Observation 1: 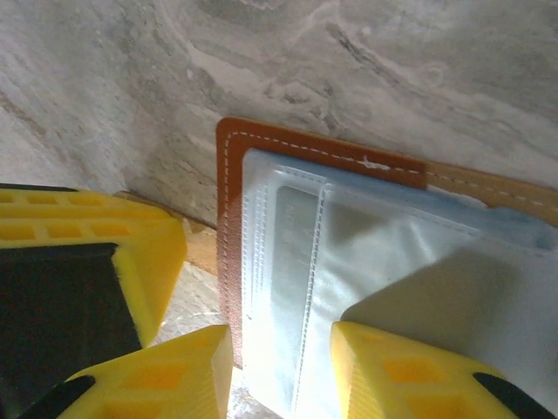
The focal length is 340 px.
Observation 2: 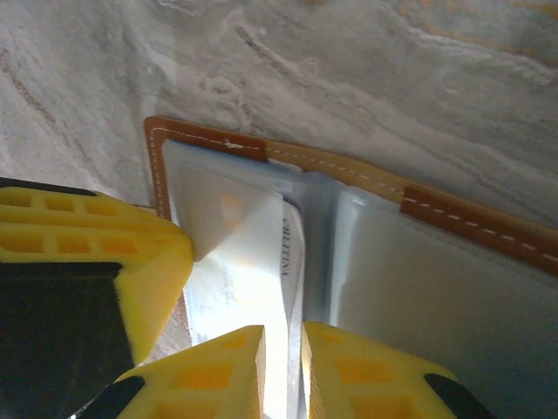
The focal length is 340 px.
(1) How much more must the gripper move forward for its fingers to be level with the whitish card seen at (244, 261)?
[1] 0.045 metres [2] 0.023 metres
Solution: [2] 0.023 metres
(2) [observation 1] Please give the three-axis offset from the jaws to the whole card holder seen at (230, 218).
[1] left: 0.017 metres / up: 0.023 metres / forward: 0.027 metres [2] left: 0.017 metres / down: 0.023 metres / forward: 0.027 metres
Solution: [1] left: 0.017 metres / up: 0.023 metres / forward: 0.027 metres
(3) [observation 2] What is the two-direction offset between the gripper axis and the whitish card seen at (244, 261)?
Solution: left: 0.012 metres / up: 0.010 metres
